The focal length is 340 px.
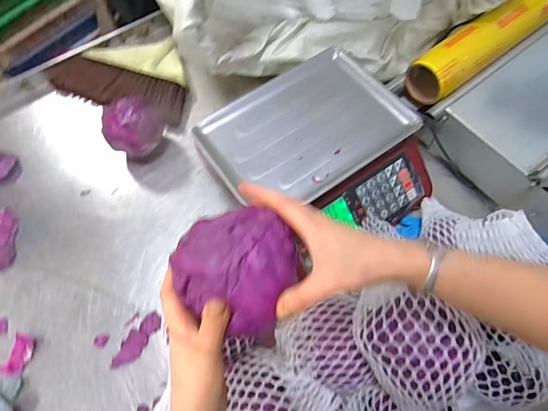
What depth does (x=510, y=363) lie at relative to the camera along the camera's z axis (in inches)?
17.17

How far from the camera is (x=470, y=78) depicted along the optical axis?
0.627 meters

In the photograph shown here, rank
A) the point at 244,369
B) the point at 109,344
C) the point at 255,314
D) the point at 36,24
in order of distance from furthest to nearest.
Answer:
the point at 36,24
the point at 109,344
the point at 244,369
the point at 255,314

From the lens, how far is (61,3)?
144.0 cm

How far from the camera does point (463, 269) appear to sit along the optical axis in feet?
0.955

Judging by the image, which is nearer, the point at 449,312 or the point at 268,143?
the point at 449,312

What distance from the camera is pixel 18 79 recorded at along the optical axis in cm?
78.7

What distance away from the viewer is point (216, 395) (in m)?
0.285

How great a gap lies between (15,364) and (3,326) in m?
0.078

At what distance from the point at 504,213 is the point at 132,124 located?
612mm

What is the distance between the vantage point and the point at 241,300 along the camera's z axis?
0.282 metres

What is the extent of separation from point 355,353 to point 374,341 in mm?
63

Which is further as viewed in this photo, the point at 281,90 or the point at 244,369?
the point at 281,90

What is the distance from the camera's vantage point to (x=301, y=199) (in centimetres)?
53.1

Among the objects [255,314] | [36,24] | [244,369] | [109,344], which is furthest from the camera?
[36,24]

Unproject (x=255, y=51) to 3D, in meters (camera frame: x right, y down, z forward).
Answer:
(-0.037, -0.316, 0.702)

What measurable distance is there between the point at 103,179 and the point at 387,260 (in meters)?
0.601

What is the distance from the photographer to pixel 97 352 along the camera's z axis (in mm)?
559

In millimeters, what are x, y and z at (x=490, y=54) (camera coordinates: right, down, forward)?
(418, -291, 640)

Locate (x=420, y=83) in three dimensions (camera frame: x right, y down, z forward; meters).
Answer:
(0.298, -0.247, 0.680)

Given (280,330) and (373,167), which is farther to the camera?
(373,167)

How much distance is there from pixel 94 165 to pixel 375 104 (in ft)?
1.856

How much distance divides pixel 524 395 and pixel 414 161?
0.373 meters
